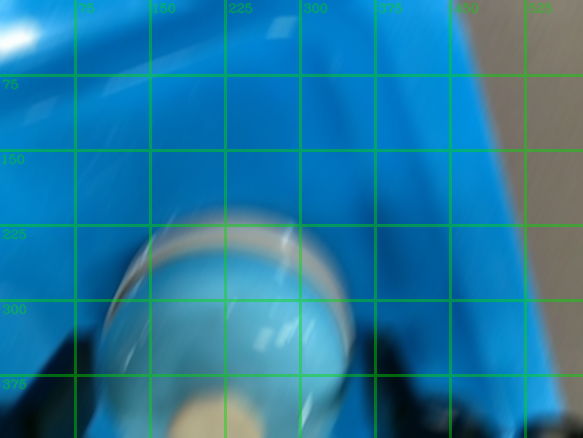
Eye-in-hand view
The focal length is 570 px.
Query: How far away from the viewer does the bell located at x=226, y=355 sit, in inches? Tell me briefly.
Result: Looks like 4.7 in.
